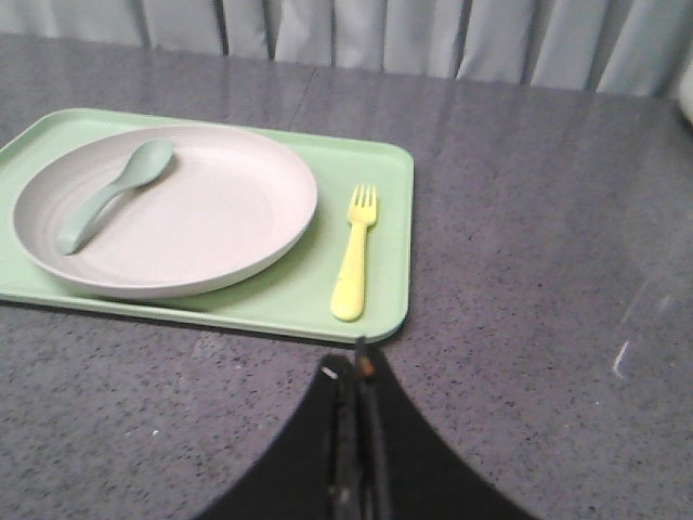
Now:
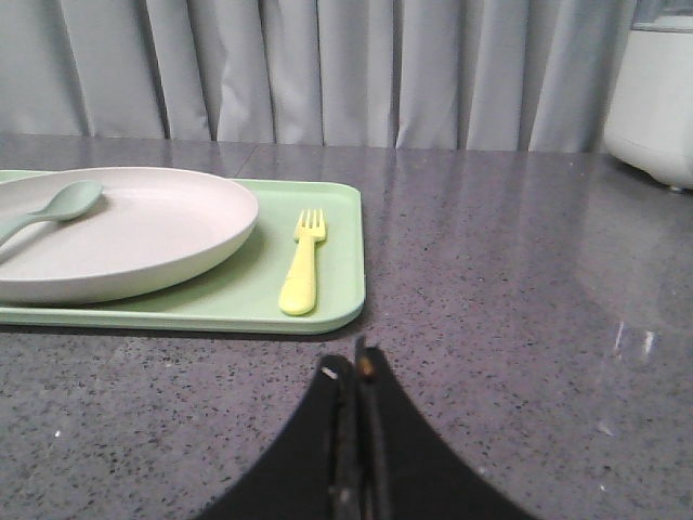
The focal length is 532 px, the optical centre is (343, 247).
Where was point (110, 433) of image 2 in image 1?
[195, 436]
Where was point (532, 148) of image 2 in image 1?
[600, 89]
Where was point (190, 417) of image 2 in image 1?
[256, 425]
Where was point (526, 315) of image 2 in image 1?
[553, 332]
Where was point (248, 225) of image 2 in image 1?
[307, 221]
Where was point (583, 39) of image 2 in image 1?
out of view
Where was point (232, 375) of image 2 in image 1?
[290, 382]
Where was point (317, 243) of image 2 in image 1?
[368, 227]
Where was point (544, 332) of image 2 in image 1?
[565, 354]
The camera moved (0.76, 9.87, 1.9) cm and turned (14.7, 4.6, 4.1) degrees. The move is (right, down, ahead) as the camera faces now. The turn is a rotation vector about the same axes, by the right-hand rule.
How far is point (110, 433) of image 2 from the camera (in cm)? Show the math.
Same point in image 1: (195, 436)
Lens distortion: small
Without the rotation = (195, 436) rotated by (-14.7, -4.6, -4.1) degrees = (144, 632)
Disparity in y = 632 - 433 = 199 px
Pixels from centre = 632 - 247 = 385 px
Depth = (focal length * move down - pixels from centre * move ahead) / disparity = (532 * 9.87 - 385 * 1.9) / 199 = (5250.84 - 731.5) / 199 = 4519.34 / 199 = 22.7 cm
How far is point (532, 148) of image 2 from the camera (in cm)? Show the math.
Same point in image 1: (600, 89)
Lens distortion: small
Without the rotation = (600, 89) rotated by (-14.7, -4.6, -4.1) degrees = (533, 218)
Disparity in y = 218 - 148 = 70 px
Pixels from centre = 218 - 247 = -29 px
Depth = (focal length * move down - pixels from centre * move ahead) / disparity = (532 * 9.87 - (-29) * 1.9) / 70 = (5250.84 - (-55.1)) / 70 = 5305.94 / 70 = 75.8 cm
